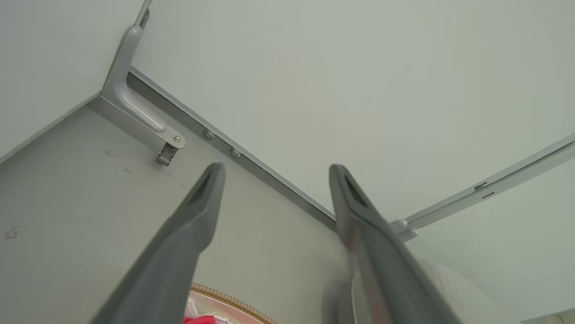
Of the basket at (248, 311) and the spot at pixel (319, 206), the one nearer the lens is the basket at (248, 311).
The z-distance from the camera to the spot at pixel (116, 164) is 0.543 m.
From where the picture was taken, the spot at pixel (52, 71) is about 0.323 m away.
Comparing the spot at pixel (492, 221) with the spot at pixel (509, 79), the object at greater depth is the spot at pixel (492, 221).
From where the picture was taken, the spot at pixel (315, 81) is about 0.616 m away.
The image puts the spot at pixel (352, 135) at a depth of 0.704 m.
